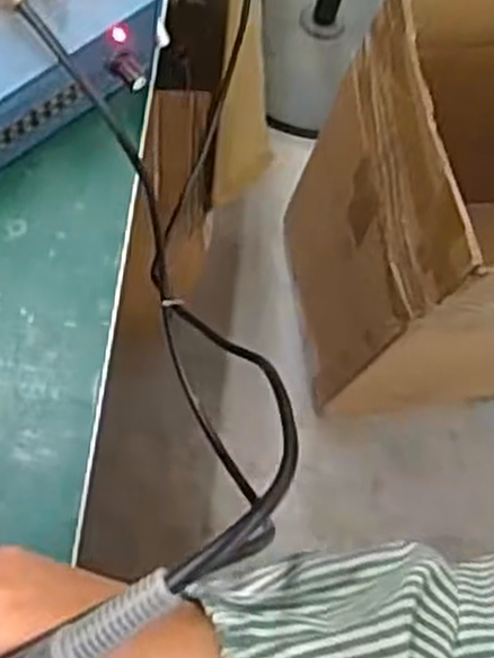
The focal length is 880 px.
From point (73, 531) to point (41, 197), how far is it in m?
0.157

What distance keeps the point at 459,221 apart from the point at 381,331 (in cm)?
21.8

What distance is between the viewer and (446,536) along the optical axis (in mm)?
1219

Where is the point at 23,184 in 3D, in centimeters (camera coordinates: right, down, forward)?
(-11.4, -7.3, 43.8)

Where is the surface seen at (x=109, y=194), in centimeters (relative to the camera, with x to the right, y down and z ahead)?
(-7.0, -6.9, 44.1)

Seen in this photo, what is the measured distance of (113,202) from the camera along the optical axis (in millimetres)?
440

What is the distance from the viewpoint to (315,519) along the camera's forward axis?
1187 mm

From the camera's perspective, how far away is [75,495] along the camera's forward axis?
0.404 meters

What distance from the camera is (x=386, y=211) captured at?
2.561 feet

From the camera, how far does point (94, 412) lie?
0.413 m

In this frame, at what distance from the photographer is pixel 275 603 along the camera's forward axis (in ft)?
0.992

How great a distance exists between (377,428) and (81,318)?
0.845 meters

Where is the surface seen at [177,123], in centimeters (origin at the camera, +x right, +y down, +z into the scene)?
(-6.4, -18.9, 79.0)

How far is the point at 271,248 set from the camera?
4.033 feet

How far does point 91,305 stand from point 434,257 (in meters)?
0.364

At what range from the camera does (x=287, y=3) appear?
1312 mm

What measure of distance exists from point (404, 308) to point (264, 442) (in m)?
0.434

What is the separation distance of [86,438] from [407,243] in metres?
0.411
